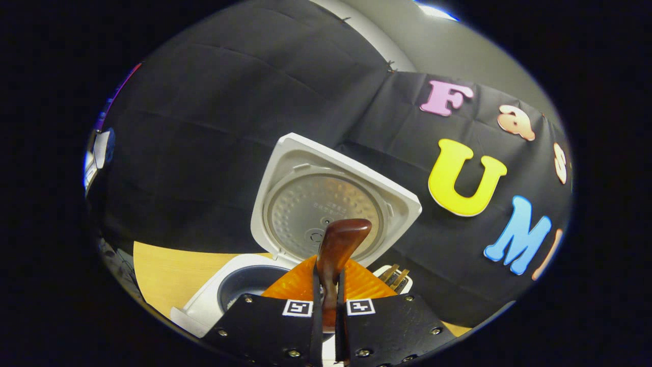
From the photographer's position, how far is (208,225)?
753 millimetres

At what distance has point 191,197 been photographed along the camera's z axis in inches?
25.47

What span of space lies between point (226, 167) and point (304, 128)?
0.493 m

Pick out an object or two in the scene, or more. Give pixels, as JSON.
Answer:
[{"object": "rice cooker", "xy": [214, 300]}]

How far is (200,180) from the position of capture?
0.655 meters

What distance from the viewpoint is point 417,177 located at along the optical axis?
0.627 metres

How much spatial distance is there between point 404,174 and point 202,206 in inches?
41.32

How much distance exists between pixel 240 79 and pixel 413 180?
0.972 meters

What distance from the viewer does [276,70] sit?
609 millimetres

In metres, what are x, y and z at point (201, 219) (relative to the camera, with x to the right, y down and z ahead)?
(-0.718, 0.215, 0.722)

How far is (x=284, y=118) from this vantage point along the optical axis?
779 millimetres

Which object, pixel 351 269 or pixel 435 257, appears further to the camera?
pixel 435 257

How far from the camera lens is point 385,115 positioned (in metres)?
0.808

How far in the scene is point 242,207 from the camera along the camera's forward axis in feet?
2.815

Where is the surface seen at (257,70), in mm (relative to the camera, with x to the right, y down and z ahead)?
(-344, -659, 554)

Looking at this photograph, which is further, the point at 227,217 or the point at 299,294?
the point at 227,217

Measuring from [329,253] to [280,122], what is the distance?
33.32 inches
